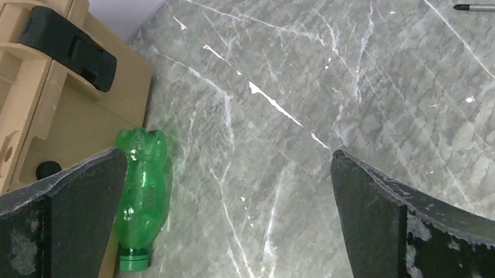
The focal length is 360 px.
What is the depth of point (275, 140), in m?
0.398
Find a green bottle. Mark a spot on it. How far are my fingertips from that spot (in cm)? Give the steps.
Where the fingertips would meet: at (226, 156), depth ≈ 14.9 cm
Green bottle: at (143, 206), depth ≈ 39.7 cm
Ahead = object depth - fingertip depth = 39.7 - 14.9 = 24.8 cm
Right of the fingertips ≈ -10.3 cm
Down from the fingertips ≈ 8.5 cm
Straight-line distance = √(ahead² + right² + down²) = √(24.8² + (-10.3)² + 8.5²) = 28.2 cm
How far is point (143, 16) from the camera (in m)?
0.625
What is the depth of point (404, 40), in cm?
37.4
